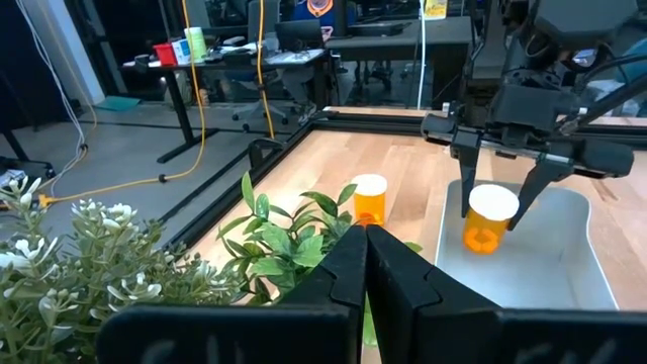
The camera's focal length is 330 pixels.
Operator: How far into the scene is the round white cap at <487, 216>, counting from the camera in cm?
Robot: 30.7 cm
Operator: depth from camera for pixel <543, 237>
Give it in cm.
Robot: 35.1 cm
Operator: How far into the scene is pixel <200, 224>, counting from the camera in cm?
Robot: 41.8 cm
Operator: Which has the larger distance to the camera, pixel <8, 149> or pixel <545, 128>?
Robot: pixel <8, 149>
